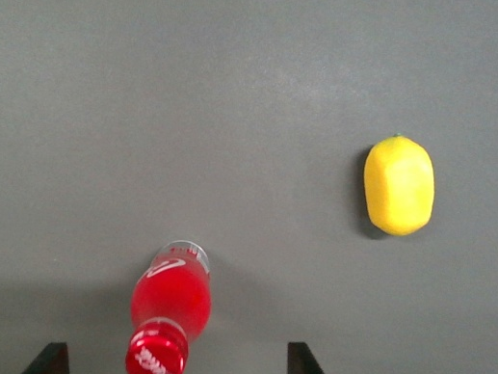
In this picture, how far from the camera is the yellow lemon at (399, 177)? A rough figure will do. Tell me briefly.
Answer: Around 0.29m.
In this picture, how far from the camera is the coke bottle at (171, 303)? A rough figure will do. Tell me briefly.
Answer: Around 0.20m.
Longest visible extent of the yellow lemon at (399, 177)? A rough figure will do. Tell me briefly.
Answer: Somewhere around 0.08m.
